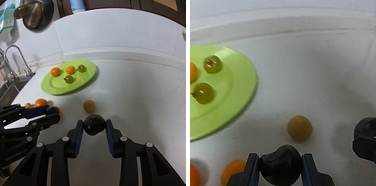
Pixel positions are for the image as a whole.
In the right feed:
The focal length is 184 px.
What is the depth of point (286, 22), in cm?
39.8
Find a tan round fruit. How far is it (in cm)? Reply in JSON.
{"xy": [299, 128], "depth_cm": 19.5}
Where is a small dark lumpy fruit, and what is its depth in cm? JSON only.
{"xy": [280, 170], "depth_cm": 10.6}
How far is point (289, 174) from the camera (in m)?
0.11
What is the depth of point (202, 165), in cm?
17.6
